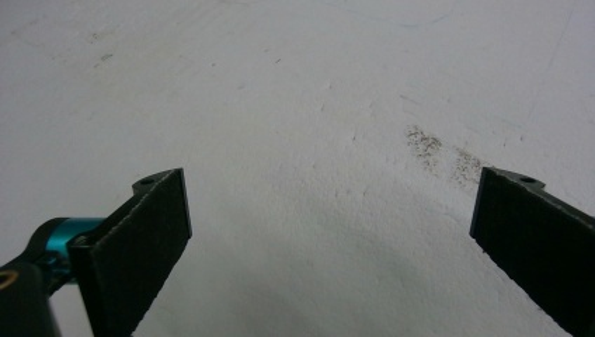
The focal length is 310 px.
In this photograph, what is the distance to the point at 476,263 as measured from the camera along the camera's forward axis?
12.7 cm

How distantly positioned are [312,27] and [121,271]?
209mm

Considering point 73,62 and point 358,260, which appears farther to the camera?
point 73,62

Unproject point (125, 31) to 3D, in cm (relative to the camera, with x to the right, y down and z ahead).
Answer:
(-13.4, -10.7, 23.7)

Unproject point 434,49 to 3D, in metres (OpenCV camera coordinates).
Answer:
(0.091, -0.079, 0.202)

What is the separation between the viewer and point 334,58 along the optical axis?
7.99 inches

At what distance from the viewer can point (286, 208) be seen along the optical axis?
147 mm

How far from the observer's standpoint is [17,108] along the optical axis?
0.196 metres

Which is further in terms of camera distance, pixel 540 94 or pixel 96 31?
pixel 96 31

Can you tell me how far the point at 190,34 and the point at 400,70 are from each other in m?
0.155

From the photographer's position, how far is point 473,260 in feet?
0.420

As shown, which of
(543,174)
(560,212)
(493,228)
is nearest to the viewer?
(560,212)

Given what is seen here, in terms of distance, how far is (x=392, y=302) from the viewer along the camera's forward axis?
0.121 m

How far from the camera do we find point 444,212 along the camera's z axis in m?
0.140

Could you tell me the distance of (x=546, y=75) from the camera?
0.600ft

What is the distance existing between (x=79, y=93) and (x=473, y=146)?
0.799 feet

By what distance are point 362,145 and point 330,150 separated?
0.058 feet
